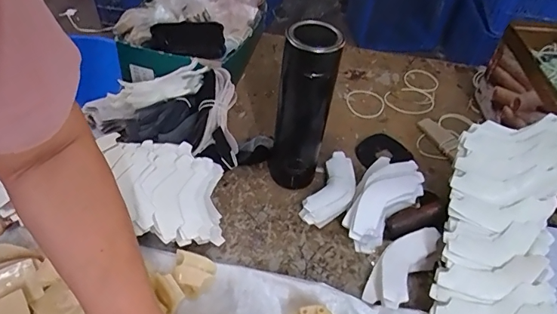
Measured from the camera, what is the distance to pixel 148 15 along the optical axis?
25.18 inches

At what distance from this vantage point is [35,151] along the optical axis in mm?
312

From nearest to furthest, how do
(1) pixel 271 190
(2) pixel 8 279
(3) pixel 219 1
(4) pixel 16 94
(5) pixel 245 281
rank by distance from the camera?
(4) pixel 16 94 < (2) pixel 8 279 < (5) pixel 245 281 < (1) pixel 271 190 < (3) pixel 219 1

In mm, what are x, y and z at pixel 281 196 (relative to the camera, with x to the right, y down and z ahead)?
(5, 54, 581)

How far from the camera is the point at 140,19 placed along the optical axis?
0.639 meters

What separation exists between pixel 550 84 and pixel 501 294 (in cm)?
32.1

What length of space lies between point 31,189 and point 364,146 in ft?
1.523

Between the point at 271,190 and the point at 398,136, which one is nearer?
the point at 271,190

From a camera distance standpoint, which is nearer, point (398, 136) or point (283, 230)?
point (283, 230)

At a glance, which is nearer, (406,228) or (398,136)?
(406,228)

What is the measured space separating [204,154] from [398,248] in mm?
281

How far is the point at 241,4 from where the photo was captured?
27.38 inches

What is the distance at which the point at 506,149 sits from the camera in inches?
20.64

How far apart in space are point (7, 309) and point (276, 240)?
11.31 inches

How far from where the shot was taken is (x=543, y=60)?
66.7 cm

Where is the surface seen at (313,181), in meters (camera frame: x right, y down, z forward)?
(0.050, 0.035, 0.604)

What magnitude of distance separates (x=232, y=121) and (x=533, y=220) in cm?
43.2

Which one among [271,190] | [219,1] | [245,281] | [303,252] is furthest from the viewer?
[219,1]

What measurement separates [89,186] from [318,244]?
11.72 inches

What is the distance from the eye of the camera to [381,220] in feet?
1.721

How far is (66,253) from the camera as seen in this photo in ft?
1.030

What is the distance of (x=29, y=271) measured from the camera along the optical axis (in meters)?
0.410

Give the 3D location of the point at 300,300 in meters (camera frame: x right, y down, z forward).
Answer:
(0.023, 0.156, 0.461)
